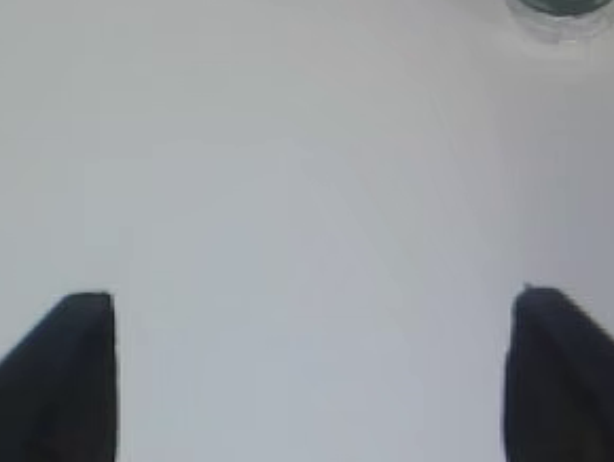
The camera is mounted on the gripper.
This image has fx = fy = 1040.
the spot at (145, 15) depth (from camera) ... 57.2 cm
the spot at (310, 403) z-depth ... 46.6 cm
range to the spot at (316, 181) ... 51.2 cm
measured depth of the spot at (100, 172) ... 53.1 cm
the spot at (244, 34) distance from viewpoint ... 55.6 cm
